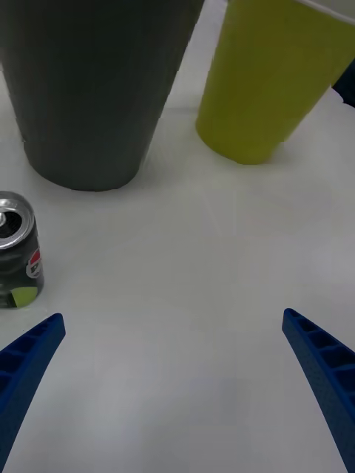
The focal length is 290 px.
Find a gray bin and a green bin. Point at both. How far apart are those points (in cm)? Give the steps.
Gray bin: at (89, 96), depth ≈ 25.4 cm
Green bin: at (273, 81), depth ≈ 37.4 cm
Gap in the image plane ≈ 21.7 cm
Depth gap = 37.4 - 25.4 = 12.0 cm
Distance = √(gap in the image plane² + depth gap²) = √(21.7² + 12.0²) = 24.8 cm
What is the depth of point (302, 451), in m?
0.263
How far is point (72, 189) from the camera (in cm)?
36.0
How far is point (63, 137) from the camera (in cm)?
29.4
